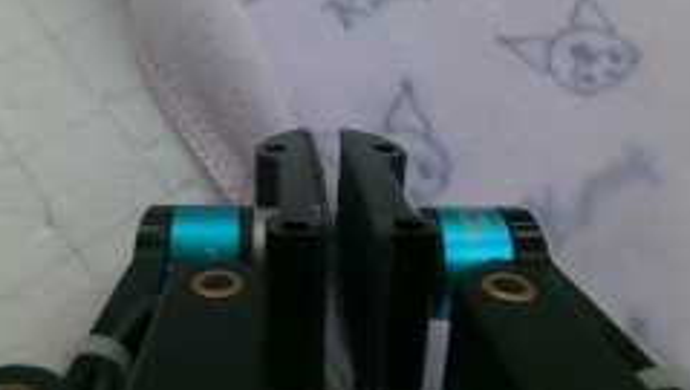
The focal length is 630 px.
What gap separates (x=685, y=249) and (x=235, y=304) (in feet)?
0.263

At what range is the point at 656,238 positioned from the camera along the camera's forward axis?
0.366 ft

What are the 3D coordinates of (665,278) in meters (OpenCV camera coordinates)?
(0.051, 0.013, 0.108)

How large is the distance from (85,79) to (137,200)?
0.103ft

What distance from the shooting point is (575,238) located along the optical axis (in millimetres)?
108

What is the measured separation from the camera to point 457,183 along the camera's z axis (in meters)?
0.111

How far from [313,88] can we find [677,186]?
6.7cm

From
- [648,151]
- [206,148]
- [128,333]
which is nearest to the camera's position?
[128,333]

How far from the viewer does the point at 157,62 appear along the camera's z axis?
116 millimetres

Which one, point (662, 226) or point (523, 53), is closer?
point (662, 226)

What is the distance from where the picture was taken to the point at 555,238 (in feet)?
0.353

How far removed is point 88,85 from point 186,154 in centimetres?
3.6

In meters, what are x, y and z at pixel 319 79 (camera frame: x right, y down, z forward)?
(-0.005, -0.022, 0.118)

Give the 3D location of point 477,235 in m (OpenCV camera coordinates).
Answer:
(0.016, 0.005, 0.083)

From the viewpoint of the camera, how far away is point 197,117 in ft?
0.347

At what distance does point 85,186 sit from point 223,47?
0.121 ft

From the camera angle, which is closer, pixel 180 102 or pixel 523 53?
pixel 180 102

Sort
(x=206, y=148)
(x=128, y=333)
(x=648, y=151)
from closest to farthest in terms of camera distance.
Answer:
(x=128, y=333) → (x=206, y=148) → (x=648, y=151)

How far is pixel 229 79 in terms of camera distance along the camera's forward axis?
0.105 metres

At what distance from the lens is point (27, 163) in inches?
4.45

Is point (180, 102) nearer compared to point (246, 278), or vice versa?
point (246, 278)

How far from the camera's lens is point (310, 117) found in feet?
0.364
